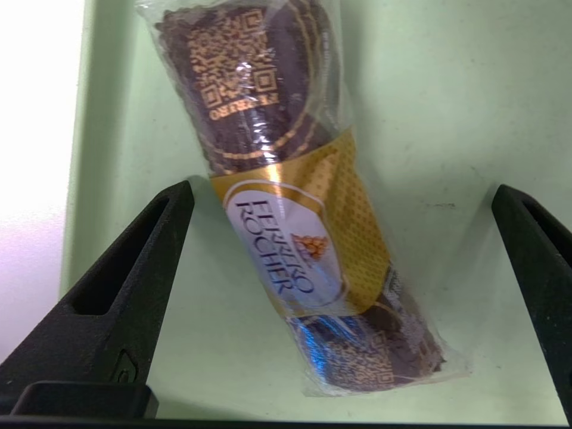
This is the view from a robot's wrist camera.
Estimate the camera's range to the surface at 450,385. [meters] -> About 0.145m.
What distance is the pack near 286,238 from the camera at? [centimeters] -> About 8.8cm.
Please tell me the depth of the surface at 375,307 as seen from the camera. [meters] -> About 0.096m.
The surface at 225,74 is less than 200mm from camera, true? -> Yes.
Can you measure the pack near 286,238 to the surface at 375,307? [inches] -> About 1.2in.
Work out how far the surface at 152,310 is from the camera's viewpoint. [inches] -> About 3.4in.
